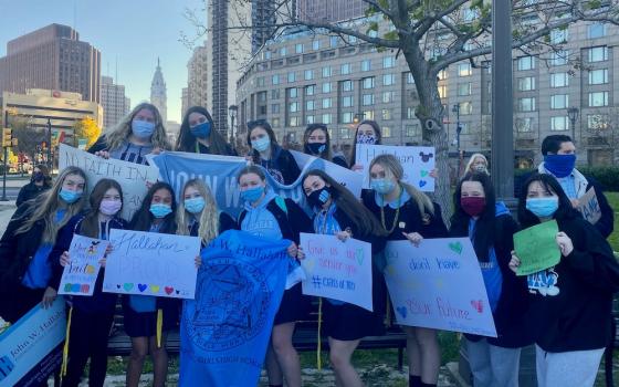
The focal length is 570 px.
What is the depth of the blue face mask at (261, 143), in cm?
534.0
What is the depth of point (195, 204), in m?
4.488
